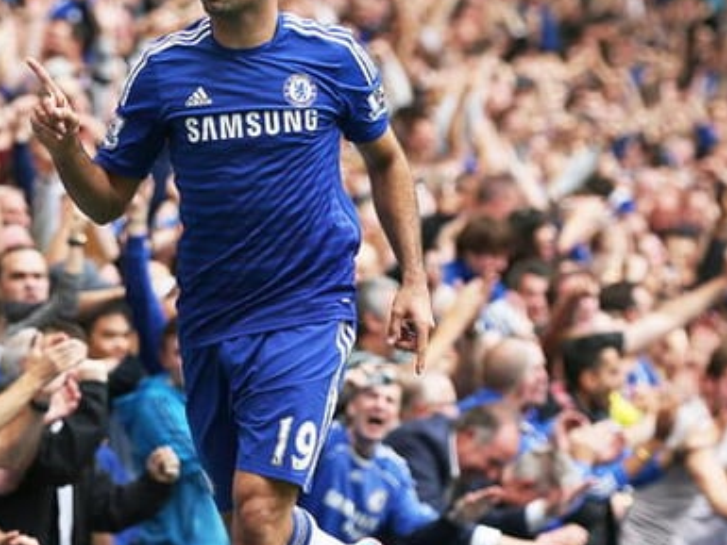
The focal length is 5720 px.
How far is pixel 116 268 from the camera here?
27.4m

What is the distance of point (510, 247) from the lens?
29887mm

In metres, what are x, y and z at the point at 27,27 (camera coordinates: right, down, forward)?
(-2.07, -1.51, 35.27)

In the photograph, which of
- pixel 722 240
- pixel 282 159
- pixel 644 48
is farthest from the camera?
pixel 644 48

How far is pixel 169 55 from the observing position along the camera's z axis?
55.4 feet

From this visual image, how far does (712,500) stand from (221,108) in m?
12.6

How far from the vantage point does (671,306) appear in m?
32.7

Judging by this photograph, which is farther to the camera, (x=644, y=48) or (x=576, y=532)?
(x=644, y=48)

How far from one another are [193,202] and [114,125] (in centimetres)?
36

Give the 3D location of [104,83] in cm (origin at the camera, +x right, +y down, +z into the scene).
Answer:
(-158, -115, 3493)

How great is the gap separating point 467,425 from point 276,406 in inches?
373

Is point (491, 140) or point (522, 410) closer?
point (522, 410)

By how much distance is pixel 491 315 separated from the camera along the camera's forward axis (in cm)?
2971

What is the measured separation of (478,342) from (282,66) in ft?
38.3

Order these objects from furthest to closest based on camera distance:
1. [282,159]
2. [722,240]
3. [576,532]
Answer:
[722,240] > [576,532] > [282,159]

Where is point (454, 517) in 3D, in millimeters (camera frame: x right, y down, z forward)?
(397, 1076, 25065)

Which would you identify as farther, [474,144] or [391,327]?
[474,144]

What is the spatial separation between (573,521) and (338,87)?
10579mm

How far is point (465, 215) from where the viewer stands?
32902 millimetres

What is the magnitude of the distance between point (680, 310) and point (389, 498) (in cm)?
841

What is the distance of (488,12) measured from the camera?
162 ft

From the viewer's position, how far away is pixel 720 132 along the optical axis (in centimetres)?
4747

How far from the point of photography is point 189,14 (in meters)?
39.1
